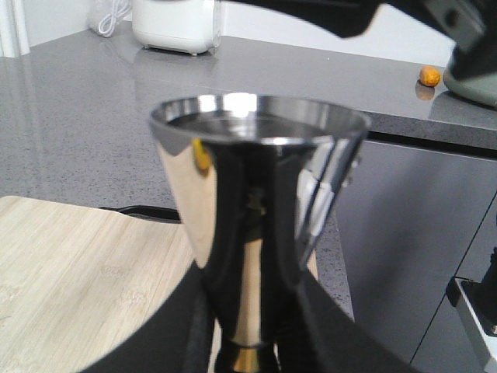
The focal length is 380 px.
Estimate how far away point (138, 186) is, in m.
0.415
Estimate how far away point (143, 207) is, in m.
0.364
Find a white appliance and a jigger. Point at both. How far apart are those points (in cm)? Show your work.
White appliance: at (177, 25), depth ~ 89.6 cm
Jigger: at (256, 226), depth ~ 7.0 cm
Offset across the image ~ 38.7 cm
Depth offset = 89.6 - 7.0 = 82.6 cm
Straight-line distance = sqrt(offset across the image**2 + depth offset**2) = sqrt(38.7**2 + 82.6**2) = 91.2 cm
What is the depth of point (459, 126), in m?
0.742
